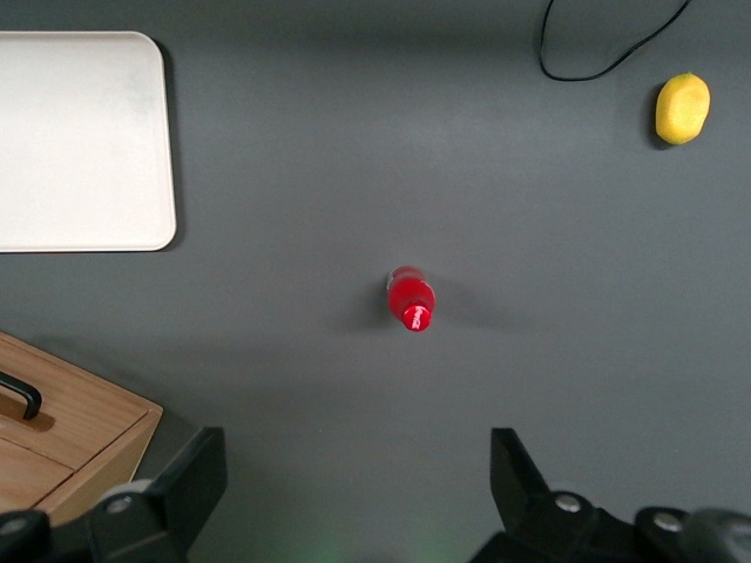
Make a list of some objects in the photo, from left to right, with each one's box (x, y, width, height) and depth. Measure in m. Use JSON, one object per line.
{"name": "white tray", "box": [0, 32, 176, 220], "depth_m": 0.579}
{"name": "wooden drawer box", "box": [0, 333, 162, 191], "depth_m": 0.532}
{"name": "red bottle", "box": [386, 266, 49, 66], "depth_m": 0.480}
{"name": "yellow lemon", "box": [656, 73, 54, 71], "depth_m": 0.546}

